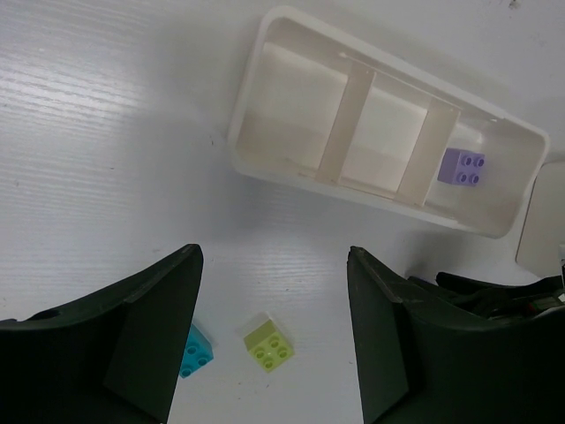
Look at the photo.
**What is the projected distance from the fingertips to the lime brick @ (267,344) along the approach direction, in cm?**
3

**What is the projected distance from the fingertips to the purple lego @ (462,165) along the approach direction, in cm?**
16

**What is the projected distance from the fingertips to the white tray @ (336,118) along the approach direction, in cm?**
16

**For the next grasp on the white tray @ (336,118), shift left or shift right?**
right

**Estimate how far the purple lego @ (462,165) sits to the left or right of the gripper tips. Answer in cm. Use signs: + is right.**
17

